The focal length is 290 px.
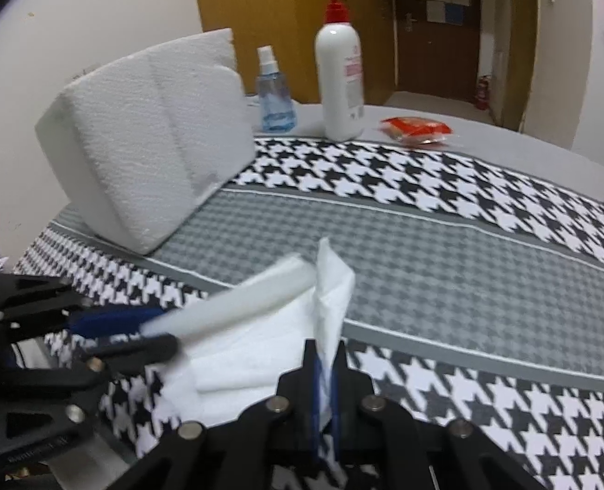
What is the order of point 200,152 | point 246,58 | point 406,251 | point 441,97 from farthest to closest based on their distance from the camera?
point 441,97
point 246,58
point 200,152
point 406,251

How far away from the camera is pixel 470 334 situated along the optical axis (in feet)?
0.43

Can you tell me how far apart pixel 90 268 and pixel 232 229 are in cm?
16.6

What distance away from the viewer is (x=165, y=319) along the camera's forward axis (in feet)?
0.48

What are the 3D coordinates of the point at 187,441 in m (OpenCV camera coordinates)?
(-0.032, 0.051, 0.058)

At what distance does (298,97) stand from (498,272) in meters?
1.45

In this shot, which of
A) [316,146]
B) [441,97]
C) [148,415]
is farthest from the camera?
[441,97]

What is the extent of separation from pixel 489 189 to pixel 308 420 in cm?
25.6

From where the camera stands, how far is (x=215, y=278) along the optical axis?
0.19m

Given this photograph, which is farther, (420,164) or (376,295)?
(420,164)

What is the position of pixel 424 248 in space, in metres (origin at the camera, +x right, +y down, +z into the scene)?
(0.084, 0.001, 0.182)

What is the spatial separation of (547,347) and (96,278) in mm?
363

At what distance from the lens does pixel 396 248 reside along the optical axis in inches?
7.33

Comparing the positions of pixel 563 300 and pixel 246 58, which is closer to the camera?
pixel 563 300

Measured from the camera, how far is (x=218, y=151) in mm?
263

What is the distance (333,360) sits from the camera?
102mm

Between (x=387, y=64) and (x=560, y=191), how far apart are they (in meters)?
3.19

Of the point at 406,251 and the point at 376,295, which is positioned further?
the point at 406,251

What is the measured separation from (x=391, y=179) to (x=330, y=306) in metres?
0.17

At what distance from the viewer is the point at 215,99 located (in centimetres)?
23.7

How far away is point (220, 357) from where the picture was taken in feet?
0.46

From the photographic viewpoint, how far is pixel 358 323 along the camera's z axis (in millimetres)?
150

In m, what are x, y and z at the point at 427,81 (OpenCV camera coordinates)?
(1.534, -2.151, 2.937)
